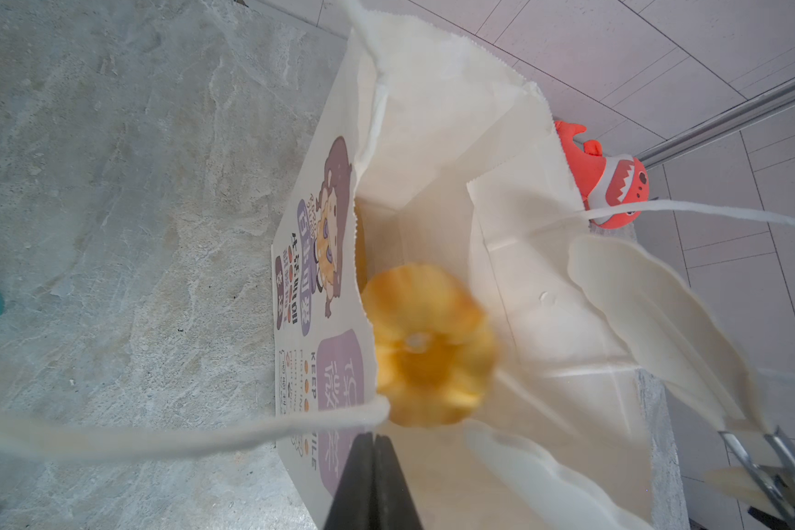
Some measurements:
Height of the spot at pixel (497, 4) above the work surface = 4.2 inches.
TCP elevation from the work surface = 10.5 inches.
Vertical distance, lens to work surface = 14.2 inches.
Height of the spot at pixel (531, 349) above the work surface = 8.5 inches.
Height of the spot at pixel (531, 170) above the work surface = 9.7 inches.
